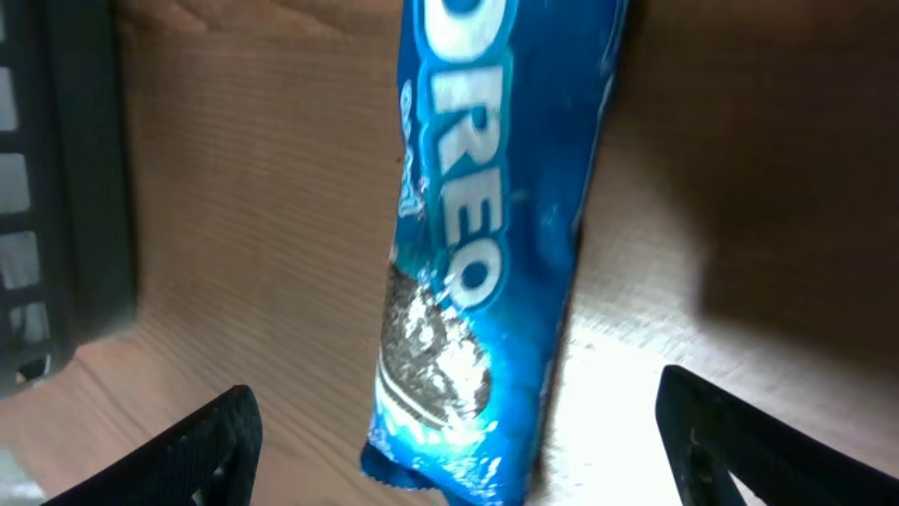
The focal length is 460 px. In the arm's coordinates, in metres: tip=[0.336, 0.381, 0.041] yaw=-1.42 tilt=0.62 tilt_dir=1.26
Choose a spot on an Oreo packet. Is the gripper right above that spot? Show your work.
Oreo packet: at (507, 72)
Spot straight below the gripper: (497, 376)
Error right in the image ≈ 0.005 m
Error up in the image ≈ 0.071 m
Image right, in the arm's axes = (cos(yaw), sin(yaw)) = (cos(-1.42), sin(-1.42)) = (0.150, -0.989)
Image up, in the arm's axes = (-sin(yaw), cos(yaw)) = (0.989, 0.150)
Move = error right × image right + error up × image up = 0.005 × (0.150, -0.989) + 0.071 × (0.989, 0.150) = (0.071, 0.006) m
Target = tip + move = (0.336, 0.381) + (0.071, 0.006) = (0.407, 0.387) m
Distance to move = √(0.071² + 0.006²) = 0.071 m
Lined up (within 0.02 m)? 0.071 ≥ 0.02, so no
